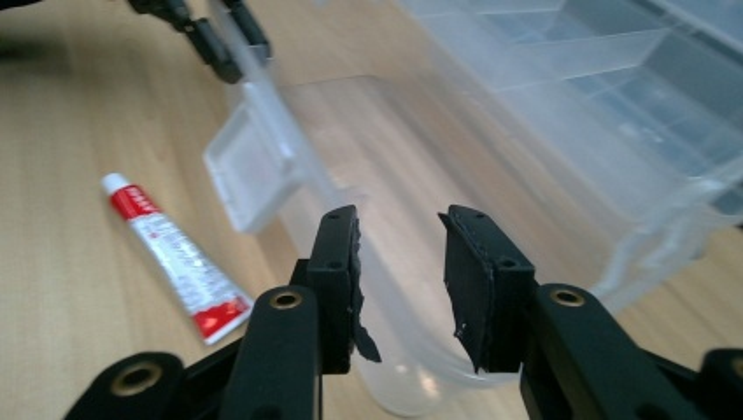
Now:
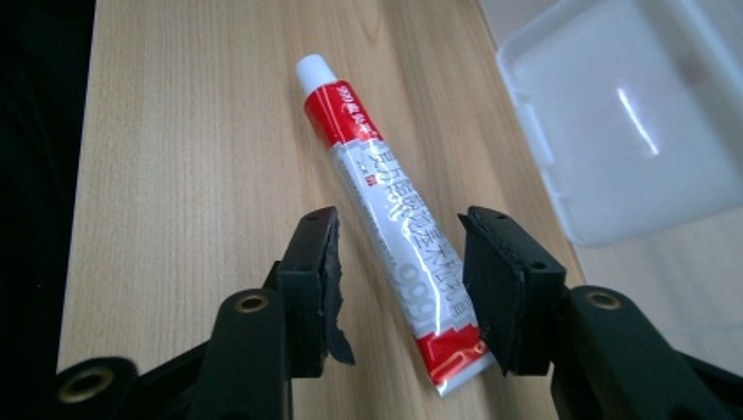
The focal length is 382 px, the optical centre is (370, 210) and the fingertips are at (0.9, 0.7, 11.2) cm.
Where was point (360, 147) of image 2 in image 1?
[145, 219]
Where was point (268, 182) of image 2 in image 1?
[90, 255]
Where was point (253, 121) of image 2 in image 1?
[76, 220]
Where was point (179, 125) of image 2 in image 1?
[17, 233]
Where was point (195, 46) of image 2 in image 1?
[29, 182]
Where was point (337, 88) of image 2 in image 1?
[129, 189]
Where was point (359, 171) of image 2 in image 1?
[145, 233]
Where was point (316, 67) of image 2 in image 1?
[114, 179]
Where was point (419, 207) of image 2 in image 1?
[188, 243]
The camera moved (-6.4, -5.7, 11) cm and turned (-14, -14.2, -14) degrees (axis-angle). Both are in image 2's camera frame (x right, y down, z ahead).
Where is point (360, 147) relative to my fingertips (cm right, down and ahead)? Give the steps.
Match in image 1: (145, 219)
Lens distortion: small
Corrected for the turn = (145, 219) rotated by (14, 14.2, 14) degrees = (267, 88)
Disparity in x = 267 - 360 = -93 px
Pixels from centre = 267 - 370 = -103 px
Depth = (focal length · move right - pixels from centre · move ahead) / disparity = (382 · (-6.4) - (-103) · 11) / (-93) = (-2444.8 - (-1133)) / (-93) = -1311.8 / (-93) = 14.1 cm
Right of the camera = (x - centre x) · depth / focal length = (360 - 370) · 14.1 / 382 = -0.4 cm
Down from the camera = (y - centre y) · depth / focal length = (147 - 210) · 14.1 / 382 = -2.3 cm
From the fingertips = (right, down, depth) - fingertips = (-0.4, -2.3, 14.1) - (0.9, 0.7, 11.2) = (-1.3, -3.0, 2.9) cm
Is that point where the fingertips would close? no
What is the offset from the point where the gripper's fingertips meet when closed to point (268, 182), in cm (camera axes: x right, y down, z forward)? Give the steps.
Match in image 1: (90, 255)
Lens distortion: small
Corrected for the turn = (90, 255) rotated by (14, 14.2, 14) degrees = (219, 111)
Disparity in y = 111 - 182 = -71 px
Pixels from centre = 111 - 210 = -99 px
Depth = (focal length · move down - pixels from centre · move ahead) / disparity = (382 · (-5.7) - (-99) · 11) / (-71) = (-2177.4 - (-1089)) / (-71) = -1088.4 / (-71) = 15.3 cm
Right of the camera = (x - centre x) · depth / focal length = (268 - 370) · 15.3 / 382 = -4.1 cm
Down from the camera = (y - centre y) · depth / focal length = (182 - 210) · 15.3 / 382 = -1.1 cm
From the fingertips = (right, down, depth) - fingertips = (-4.1, -1.1, 15.3) - (0.9, 0.7, 11.2) = (-5.0, -1.8, 4.1) cm
Is that point where the fingertips would close? no
